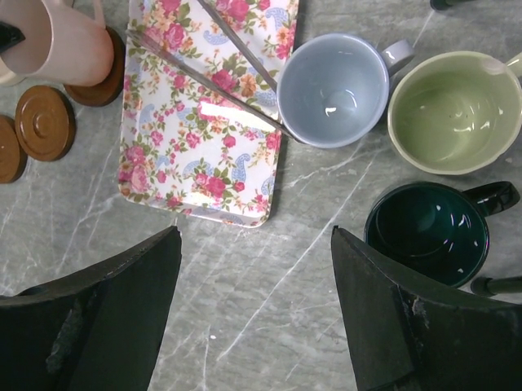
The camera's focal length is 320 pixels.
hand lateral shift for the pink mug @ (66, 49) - 0.21 meters to the left.
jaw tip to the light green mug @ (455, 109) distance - 0.26 meters.
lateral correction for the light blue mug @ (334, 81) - Right.
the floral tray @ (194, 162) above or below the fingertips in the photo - Above.
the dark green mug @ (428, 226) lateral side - Right.
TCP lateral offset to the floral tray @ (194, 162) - 0.09 meters to the left.
